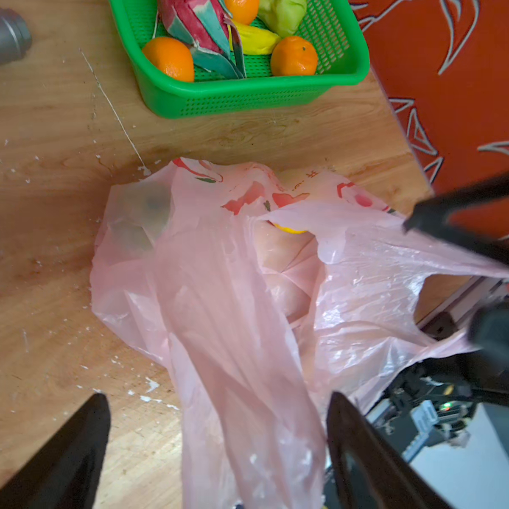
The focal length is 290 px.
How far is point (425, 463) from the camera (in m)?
0.409
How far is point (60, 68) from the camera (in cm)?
35.5
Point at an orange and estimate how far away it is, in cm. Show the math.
Location: (165, 51)
Opposite edges: (149, 41), (194, 72)
Apparent span = √((194 − 149)² + (72 − 41)²) = 55 px
Real span ≈ 6.3 cm
Depth = focal length × real span / apparent span = 290 × 6.3 / 55 = 33.2 cm
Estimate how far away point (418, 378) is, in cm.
43.2
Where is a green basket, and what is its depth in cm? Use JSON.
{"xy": [329, 27], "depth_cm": 47.0}
